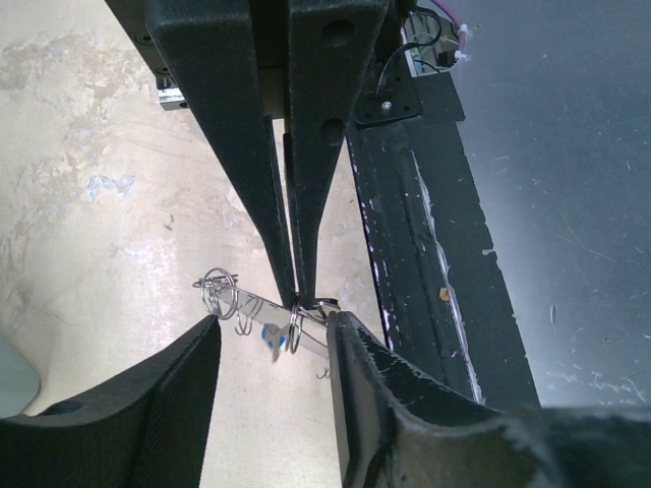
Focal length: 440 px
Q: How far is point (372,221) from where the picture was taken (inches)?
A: Approximately 16.9in.
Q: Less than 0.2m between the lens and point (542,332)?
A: no
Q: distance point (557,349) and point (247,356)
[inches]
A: They're about 10.4in apart.
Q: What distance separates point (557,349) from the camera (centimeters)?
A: Maybe 37.1cm.
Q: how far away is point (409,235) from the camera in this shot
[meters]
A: Maybe 0.420m.
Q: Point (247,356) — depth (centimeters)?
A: Point (247,356) sits about 39.1cm away.
